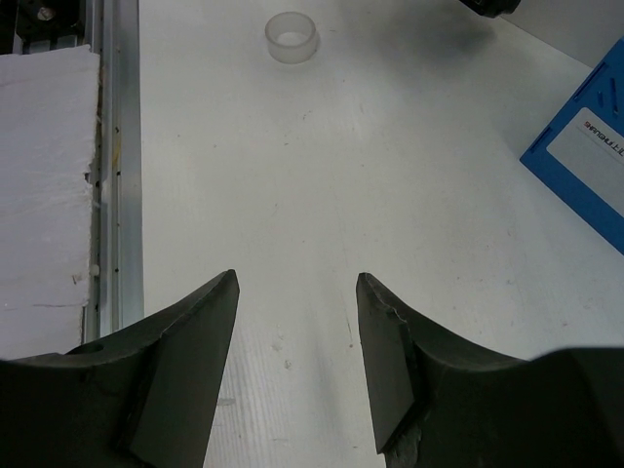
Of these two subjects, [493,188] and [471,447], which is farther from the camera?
[493,188]

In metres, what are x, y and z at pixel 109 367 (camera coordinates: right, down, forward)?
(-0.032, 0.020, 0.060)

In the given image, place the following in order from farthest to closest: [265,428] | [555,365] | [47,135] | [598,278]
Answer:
1. [47,135]
2. [598,278]
3. [265,428]
4. [555,365]

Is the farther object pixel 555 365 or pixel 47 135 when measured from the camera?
pixel 47 135

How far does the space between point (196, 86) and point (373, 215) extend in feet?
0.722

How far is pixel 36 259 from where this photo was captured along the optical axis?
316 mm

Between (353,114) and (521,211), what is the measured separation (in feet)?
0.551

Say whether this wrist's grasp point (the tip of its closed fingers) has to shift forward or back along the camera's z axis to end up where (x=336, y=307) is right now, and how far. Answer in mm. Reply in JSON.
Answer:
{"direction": "forward", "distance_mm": 143}

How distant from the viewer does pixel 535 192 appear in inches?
12.49

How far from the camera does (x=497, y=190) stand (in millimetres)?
319

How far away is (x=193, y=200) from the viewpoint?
33.1 cm

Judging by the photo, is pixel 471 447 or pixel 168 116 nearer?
pixel 471 447

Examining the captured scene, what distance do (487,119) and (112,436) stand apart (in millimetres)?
370

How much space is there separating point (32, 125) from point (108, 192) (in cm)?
11.4

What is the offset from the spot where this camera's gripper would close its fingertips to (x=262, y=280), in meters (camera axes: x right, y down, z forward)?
(-0.033, 0.015, 0.153)

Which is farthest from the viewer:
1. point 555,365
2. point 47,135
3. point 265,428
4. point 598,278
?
point 47,135

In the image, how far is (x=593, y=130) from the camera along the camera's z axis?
255 mm

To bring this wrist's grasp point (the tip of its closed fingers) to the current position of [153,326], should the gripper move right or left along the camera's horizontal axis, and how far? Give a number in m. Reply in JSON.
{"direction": "left", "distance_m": 0.032}

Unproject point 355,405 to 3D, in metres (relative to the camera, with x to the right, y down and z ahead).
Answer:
(0.030, 0.116, 0.267)

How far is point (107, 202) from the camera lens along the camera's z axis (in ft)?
1.120

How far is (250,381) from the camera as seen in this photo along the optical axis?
0.276 meters

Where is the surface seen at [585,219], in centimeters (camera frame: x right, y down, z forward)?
(22.0, -1.6, 30.5)

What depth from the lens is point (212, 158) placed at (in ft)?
1.133

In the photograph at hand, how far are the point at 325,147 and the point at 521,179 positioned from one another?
170 millimetres

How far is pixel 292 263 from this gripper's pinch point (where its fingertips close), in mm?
157

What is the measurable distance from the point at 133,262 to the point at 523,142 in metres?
0.353

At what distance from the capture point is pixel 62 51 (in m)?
0.404
